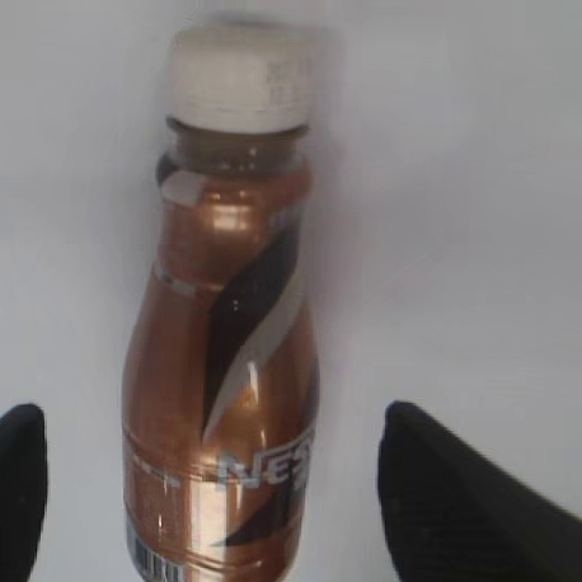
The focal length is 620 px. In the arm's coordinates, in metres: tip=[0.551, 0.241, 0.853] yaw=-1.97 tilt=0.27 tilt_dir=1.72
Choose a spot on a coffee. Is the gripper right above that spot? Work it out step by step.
Coffee: at (225, 369)
Going straight down, the gripper lands at: (245, 346)
Error right in the picture ~ -0.005 m
Error up in the picture ~ -0.006 m
Picture right, in the arm's axes = (cos(yaw), sin(yaw)) = (cos(-1.97), sin(-1.97)) = (-0.389, -0.921)
Picture up, in the arm's axes = (-sin(yaw), cos(yaw)) = (0.921, -0.389)
Move = error right * picture right + error up * picture up = -0.005 * (-0.389, -0.921) + (-0.006) * (0.921, -0.389) = (-0.004, 0.007) m
Goal = tip + move = (0.551, 0.241) + (-0.004, 0.007) = (0.547, 0.248) m
Distance to move = sqrt((-0.004)**2 + 0.007**2) = 0.008 m
Lined up (within 0.02 m)? 0.008 < 0.02, so yes
